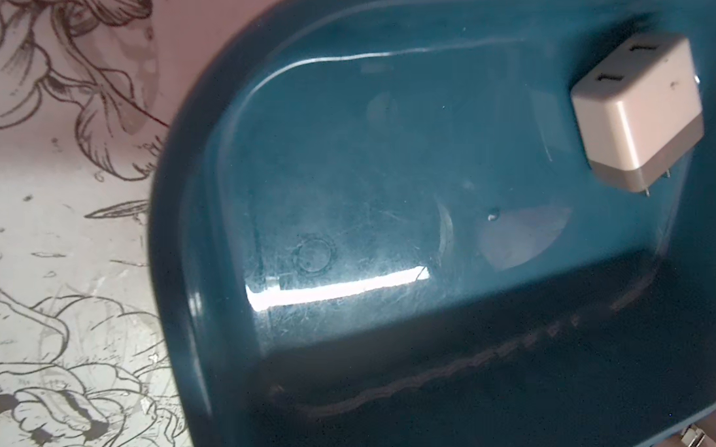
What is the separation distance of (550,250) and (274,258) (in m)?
0.127

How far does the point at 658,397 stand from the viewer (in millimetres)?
186

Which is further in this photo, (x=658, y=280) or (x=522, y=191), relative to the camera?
(x=658, y=280)

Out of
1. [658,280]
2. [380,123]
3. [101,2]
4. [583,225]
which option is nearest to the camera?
[101,2]

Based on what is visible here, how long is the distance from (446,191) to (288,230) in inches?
2.42

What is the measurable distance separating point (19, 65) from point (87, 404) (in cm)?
10.3

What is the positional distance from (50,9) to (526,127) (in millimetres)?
154

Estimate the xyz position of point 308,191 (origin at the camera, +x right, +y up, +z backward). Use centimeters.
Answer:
(-1.6, 1.0, -15.1)

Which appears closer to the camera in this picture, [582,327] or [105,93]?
[105,93]

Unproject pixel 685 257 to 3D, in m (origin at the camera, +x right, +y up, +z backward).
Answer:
(0.169, -0.017, -0.215)

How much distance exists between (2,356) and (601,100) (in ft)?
0.710

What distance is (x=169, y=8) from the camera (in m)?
0.126

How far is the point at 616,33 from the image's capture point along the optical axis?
0.563 feet

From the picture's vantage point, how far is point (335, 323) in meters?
0.174

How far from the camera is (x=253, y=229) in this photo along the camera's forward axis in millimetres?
149

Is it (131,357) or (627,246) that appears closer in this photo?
(131,357)

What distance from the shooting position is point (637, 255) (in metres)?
0.223

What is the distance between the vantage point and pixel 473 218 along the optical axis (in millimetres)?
178

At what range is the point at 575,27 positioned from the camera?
16.4 cm

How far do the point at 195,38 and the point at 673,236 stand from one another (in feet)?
0.773

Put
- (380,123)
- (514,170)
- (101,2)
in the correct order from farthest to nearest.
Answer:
(514,170), (380,123), (101,2)

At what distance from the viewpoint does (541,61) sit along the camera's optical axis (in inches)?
6.46

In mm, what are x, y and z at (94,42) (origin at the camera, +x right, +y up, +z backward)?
(-69, 44, -123)
